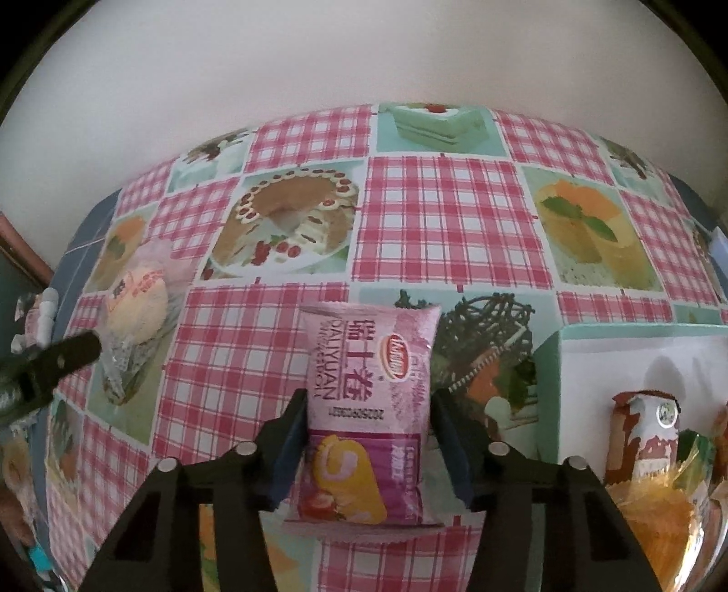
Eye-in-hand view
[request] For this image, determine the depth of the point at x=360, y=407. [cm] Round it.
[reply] The point at x=360, y=407 sits about 9 centimetres away.
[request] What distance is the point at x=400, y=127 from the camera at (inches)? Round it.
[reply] The camera is 8 inches from the point at x=400, y=127.
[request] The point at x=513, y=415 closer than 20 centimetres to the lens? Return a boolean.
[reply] True
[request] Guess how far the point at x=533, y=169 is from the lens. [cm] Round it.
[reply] Roughly 18 centimetres.
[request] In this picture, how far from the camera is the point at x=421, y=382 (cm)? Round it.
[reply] It's roughly 10 centimetres from the lens.
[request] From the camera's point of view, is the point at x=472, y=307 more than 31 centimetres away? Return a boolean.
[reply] False
